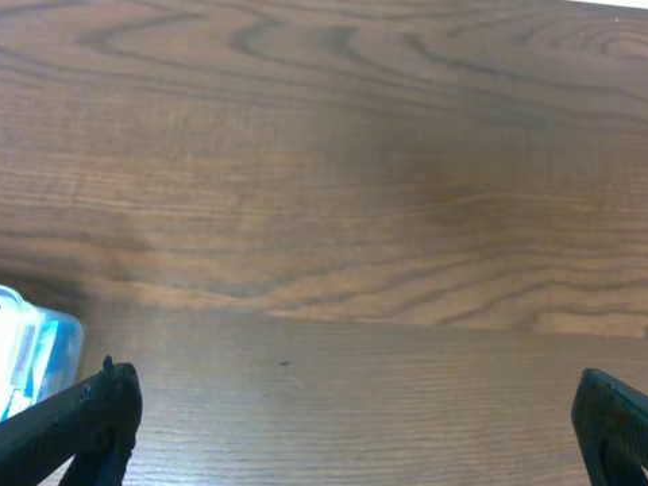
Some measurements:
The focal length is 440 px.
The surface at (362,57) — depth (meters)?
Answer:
Close to 0.423 m.
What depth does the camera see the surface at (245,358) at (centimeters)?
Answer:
Depth: 35.1 cm.
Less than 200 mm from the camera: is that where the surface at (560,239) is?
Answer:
no
